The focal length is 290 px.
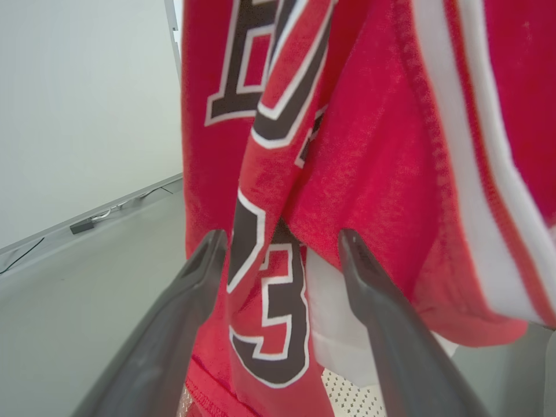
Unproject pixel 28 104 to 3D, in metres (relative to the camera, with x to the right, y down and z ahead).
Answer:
(-0.452, -0.188, 0.526)

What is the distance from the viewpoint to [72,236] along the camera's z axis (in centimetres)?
68.8

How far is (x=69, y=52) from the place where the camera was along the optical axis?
0.55 m

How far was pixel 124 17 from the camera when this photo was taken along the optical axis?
0.60 metres

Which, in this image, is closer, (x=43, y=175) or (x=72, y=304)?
(x=72, y=304)

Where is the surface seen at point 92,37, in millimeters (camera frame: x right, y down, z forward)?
(-360, -332, 572)

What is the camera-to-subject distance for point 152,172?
743mm

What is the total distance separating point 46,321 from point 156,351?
0.57m

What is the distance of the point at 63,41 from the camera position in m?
0.54

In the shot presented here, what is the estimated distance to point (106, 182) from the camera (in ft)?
2.19

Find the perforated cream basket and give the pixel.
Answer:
[353,399]

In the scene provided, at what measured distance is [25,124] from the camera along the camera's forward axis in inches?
20.89

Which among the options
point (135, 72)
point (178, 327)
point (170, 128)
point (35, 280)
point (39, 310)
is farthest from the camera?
point (170, 128)

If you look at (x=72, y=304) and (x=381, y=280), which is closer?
(x=381, y=280)

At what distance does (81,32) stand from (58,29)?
38mm

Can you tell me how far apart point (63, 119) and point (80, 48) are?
137 mm

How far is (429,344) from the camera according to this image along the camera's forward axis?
5.9 centimetres

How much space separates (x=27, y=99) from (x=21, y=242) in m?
0.28
